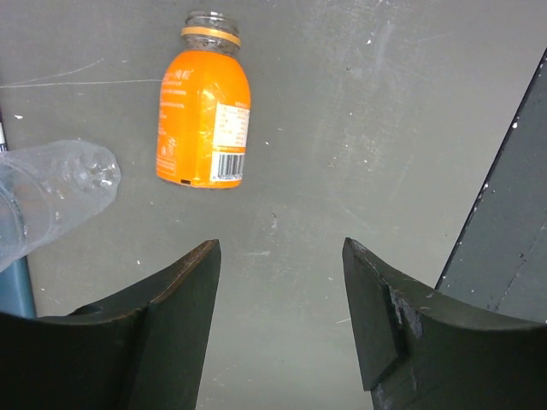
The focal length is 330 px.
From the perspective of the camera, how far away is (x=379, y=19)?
0.25 metres

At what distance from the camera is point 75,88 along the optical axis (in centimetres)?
27.2

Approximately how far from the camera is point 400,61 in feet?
0.86

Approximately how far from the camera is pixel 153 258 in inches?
12.59

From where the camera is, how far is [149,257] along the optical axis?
1.048 feet

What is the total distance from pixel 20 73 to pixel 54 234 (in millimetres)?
153

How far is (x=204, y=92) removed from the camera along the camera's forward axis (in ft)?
0.68

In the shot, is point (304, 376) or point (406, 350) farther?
point (304, 376)

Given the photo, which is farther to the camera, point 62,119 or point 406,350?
point 62,119

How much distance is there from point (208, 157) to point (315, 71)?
0.12 metres

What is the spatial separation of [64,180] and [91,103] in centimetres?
8.7

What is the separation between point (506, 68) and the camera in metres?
0.26

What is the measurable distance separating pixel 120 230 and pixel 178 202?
0.210 feet

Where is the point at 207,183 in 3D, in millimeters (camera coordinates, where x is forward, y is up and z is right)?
(221, 15, -47)

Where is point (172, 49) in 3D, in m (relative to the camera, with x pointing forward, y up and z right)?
(0.261, 0.123, -0.083)

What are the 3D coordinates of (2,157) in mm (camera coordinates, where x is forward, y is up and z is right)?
(199, 29, -166)

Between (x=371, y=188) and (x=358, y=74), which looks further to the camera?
(x=371, y=188)

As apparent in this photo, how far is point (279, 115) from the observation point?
27.6 centimetres

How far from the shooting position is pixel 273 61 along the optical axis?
0.864 ft

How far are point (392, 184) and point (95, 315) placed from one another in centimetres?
26.5

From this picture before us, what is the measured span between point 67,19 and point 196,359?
0.28 m

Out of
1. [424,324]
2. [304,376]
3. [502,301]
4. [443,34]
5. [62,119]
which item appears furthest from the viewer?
[304,376]

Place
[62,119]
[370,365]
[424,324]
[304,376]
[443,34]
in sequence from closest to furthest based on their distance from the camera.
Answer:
[424,324] → [370,365] → [443,34] → [62,119] → [304,376]
